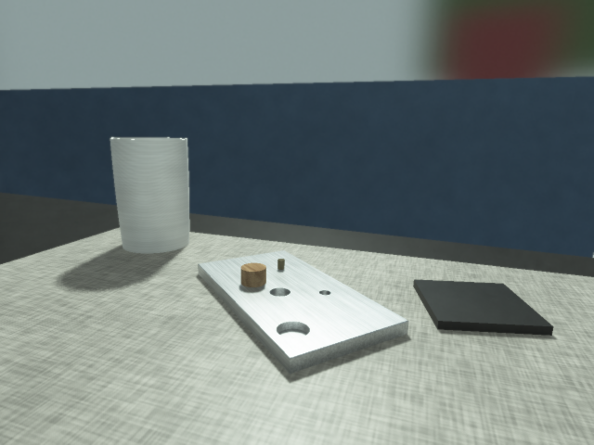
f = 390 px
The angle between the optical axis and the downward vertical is 77°.
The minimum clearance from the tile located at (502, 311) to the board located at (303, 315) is 2cm.
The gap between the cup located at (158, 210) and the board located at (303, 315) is 7cm.
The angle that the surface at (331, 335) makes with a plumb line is 90°.
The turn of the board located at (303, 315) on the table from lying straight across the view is 60°.
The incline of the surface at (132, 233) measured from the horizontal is 87°.
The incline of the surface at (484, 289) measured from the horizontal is 0°.
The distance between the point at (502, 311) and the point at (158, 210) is 30cm.
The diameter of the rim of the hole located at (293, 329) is 2cm.
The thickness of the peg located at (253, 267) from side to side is 2cm.
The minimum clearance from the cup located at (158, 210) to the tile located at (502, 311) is 23cm.
